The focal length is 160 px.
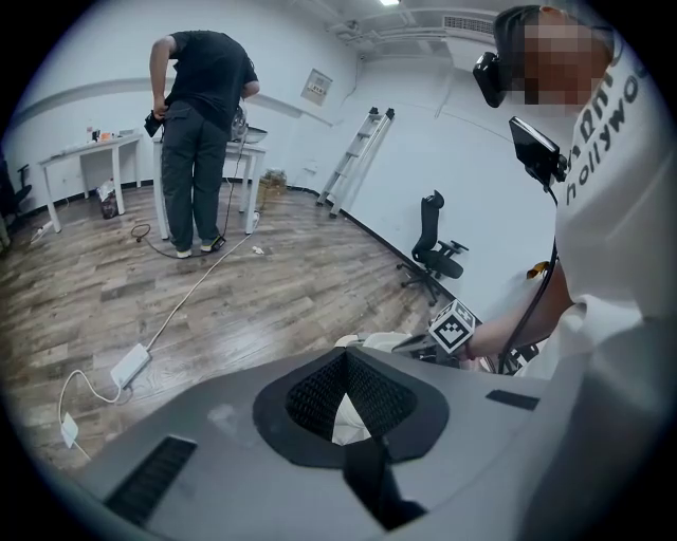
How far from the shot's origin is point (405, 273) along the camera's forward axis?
202.2 centimetres

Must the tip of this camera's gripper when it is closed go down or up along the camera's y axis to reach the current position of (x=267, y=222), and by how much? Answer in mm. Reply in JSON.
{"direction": "up", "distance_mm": 584}

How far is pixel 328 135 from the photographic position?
2.60m

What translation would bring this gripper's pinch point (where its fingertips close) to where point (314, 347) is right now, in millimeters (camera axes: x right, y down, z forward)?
(-162, 372, 722)

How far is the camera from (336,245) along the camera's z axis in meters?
1.83

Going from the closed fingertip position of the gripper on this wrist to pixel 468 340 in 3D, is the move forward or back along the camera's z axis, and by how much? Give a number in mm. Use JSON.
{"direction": "forward", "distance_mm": 151}

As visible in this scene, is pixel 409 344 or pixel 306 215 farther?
pixel 306 215

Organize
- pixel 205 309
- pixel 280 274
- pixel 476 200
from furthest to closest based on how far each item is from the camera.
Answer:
1. pixel 476 200
2. pixel 280 274
3. pixel 205 309

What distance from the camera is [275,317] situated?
872 mm

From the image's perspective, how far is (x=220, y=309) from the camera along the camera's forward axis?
0.75 meters

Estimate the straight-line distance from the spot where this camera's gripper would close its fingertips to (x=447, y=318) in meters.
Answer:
0.26

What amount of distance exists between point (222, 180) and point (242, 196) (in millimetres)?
1215

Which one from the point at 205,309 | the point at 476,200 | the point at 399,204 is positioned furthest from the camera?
the point at 399,204

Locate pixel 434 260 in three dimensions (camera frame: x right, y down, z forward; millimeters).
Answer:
(937, -103, 1510)

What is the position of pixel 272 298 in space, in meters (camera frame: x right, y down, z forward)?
(-0.444, 0.178, 0.960)

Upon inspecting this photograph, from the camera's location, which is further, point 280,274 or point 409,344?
point 280,274

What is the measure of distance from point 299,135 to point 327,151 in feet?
2.05

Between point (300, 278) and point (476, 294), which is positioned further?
point (476, 294)

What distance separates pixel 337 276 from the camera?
4.617 ft

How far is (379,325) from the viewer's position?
3.747 feet

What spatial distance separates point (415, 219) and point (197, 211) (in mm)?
2359

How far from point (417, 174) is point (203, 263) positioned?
8.411ft

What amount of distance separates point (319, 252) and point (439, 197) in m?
1.48

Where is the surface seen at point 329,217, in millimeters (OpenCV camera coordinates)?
(-208, -855, 2481)

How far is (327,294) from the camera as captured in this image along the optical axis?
1186 mm

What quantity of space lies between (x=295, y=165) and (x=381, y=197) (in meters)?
1.76

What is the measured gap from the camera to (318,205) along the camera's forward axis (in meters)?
2.76
